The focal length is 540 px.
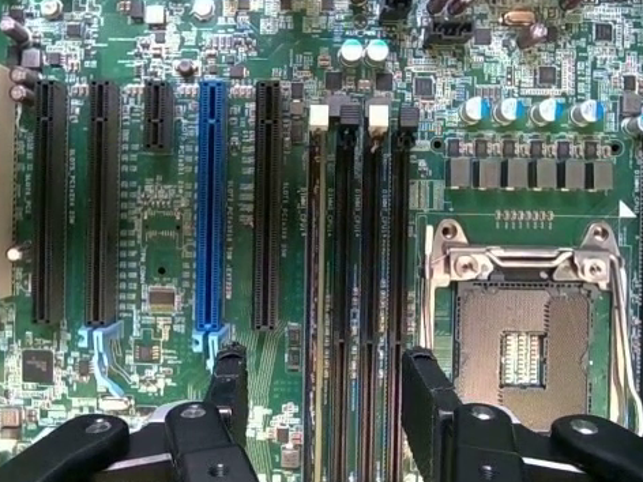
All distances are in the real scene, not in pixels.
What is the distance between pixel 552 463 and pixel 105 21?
0.650 ft

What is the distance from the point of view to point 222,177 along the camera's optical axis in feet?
0.636

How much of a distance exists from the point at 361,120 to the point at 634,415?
148 mm

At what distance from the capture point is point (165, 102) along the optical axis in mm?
189

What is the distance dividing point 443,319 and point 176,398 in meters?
0.105

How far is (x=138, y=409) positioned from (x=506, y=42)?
196mm

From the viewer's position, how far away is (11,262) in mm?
193

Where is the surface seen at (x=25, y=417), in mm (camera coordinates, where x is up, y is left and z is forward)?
(-68, 113, 200)

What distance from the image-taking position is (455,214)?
20.4cm

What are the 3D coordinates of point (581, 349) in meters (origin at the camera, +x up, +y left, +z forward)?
(-0.040, -0.096, 0.207)

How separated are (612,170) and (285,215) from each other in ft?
0.394

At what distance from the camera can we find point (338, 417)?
20.3 centimetres

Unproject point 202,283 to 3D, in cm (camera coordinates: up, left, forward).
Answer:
(-1.5, 4.3, 19.2)

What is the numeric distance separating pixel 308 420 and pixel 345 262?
0.061m

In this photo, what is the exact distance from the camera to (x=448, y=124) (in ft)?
0.663

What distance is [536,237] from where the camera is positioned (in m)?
0.205

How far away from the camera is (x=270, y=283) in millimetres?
195

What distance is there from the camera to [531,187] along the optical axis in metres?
0.200
